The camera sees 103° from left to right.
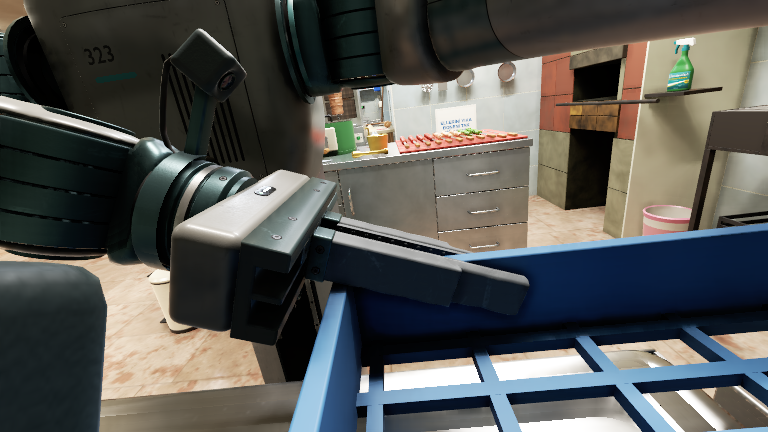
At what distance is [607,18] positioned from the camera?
19.9 cm

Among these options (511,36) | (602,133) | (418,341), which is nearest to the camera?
(418,341)

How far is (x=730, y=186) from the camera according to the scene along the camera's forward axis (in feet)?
6.588

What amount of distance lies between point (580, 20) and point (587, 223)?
286.0 centimetres

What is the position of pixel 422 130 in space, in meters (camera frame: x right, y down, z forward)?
(0.405, -0.899, 3.229)

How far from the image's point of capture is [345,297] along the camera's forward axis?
6.42 inches

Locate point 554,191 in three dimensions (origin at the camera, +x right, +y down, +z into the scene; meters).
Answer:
(1.699, -0.244, 3.059)

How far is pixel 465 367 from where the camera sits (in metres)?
0.240

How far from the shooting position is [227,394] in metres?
0.244

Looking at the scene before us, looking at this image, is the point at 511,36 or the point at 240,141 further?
the point at 240,141

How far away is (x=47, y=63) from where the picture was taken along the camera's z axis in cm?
37.7

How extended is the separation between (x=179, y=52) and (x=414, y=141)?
152.2 centimetres

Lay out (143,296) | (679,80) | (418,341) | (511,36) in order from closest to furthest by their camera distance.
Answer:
(418,341) → (511,36) → (679,80) → (143,296)

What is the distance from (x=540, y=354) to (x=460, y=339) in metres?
1.434

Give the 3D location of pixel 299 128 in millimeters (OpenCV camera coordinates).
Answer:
(-107, -111, 390)

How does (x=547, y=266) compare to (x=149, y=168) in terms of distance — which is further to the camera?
(x=547, y=266)

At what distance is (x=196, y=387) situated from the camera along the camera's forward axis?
142.4cm

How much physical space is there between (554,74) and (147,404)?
343.8 centimetres

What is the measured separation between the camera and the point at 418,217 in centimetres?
152.0

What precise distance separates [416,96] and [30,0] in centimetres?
303.9

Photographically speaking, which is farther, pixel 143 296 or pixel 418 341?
pixel 143 296

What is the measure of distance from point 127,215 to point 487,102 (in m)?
3.411

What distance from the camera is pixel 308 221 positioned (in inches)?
6.06
